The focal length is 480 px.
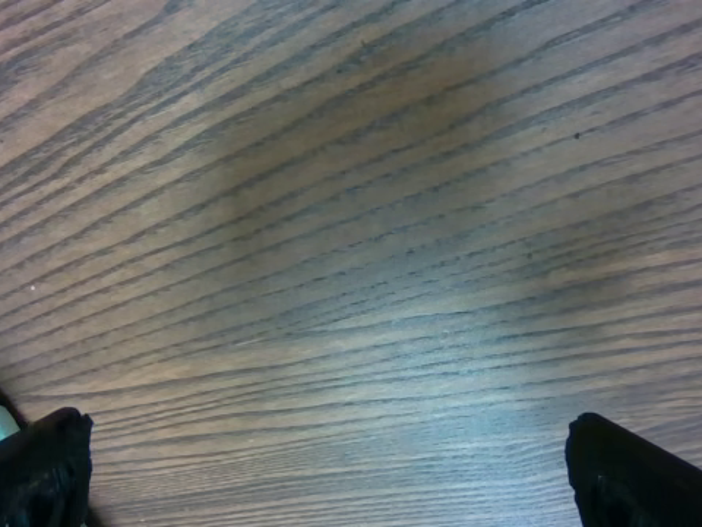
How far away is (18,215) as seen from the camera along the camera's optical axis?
17.1 centimetres

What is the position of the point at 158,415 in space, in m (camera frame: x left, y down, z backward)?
(0.084, 0.066, -0.205)

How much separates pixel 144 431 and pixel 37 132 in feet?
0.433

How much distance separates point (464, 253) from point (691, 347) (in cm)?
8.7

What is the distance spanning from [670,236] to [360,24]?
0.380 ft

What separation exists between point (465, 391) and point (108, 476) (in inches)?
6.91

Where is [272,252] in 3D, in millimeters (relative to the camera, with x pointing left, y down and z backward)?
(28, -4, -167)

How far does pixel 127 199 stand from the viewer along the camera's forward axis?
164mm

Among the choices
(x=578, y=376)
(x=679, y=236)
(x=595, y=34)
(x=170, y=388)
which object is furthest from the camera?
(x=170, y=388)

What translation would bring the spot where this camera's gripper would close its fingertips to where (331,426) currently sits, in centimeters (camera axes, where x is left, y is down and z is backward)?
(0.6, 3.4, -10.3)

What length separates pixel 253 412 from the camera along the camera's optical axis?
0.199 metres

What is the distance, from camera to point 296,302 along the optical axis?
17.4 cm

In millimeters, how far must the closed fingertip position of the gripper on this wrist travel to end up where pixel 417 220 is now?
82

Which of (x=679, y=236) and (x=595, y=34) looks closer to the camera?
(x=595, y=34)

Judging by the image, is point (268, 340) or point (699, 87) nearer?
point (699, 87)

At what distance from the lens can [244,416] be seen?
0.201 metres

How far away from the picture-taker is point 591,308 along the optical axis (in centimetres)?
16.4

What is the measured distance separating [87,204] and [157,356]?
66 mm

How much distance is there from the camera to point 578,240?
154 mm

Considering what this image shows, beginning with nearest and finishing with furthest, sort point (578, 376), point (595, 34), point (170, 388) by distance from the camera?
point (595, 34) < point (578, 376) < point (170, 388)

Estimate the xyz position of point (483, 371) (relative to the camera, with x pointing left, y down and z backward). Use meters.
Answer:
(-0.050, 0.040, -0.179)

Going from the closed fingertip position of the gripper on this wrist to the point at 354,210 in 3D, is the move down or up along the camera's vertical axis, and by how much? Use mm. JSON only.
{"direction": "up", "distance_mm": 52}

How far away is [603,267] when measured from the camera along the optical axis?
15.7 cm

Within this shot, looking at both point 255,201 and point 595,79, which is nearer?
point 595,79

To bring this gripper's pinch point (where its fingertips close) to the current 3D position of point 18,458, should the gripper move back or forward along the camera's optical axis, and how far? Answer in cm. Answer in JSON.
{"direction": "back", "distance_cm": 2.2}

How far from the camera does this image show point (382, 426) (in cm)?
19.5

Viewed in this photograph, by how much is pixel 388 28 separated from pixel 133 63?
0.258 feet
